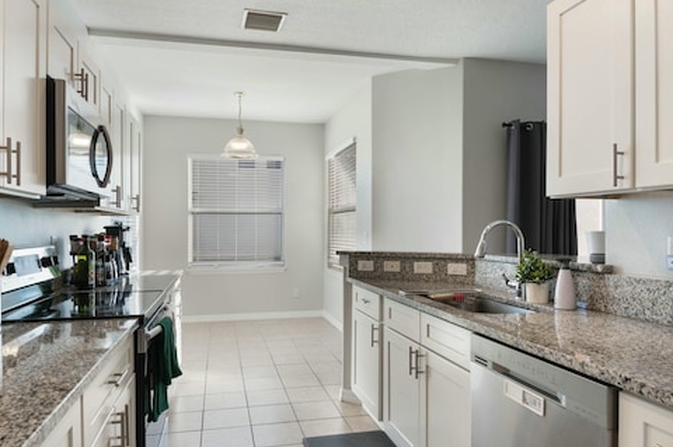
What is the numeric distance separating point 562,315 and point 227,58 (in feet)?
10.8

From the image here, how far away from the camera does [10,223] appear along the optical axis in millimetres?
2184

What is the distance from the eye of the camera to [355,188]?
5294 millimetres

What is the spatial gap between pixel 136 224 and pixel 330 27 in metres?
3.53

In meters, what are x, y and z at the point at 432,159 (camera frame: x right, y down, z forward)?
(0.87, -0.58, 4.26)

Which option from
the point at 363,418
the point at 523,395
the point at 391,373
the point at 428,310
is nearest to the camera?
the point at 523,395

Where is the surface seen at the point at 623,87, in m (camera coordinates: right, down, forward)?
(0.98, -0.46, 1.63)

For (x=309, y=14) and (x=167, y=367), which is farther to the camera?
(x=309, y=14)

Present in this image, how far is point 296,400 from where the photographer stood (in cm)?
333

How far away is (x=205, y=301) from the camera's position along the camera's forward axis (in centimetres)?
605

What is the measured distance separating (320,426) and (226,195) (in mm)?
4010

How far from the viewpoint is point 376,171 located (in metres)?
4.62

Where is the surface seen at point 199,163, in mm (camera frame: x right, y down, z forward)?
(-1832, -804, 6149)

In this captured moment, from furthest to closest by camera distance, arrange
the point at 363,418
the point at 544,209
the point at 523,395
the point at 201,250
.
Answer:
the point at 201,250 → the point at 544,209 → the point at 363,418 → the point at 523,395

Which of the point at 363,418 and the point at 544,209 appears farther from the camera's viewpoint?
the point at 544,209

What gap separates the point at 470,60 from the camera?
155 inches

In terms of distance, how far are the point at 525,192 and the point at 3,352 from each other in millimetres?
3648

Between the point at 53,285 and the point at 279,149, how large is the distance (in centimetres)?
403

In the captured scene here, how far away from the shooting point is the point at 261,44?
3.52 m

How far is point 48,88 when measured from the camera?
71.1 inches

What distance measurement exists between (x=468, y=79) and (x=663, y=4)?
8.14 ft

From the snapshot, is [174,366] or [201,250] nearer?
[174,366]

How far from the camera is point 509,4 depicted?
299 centimetres
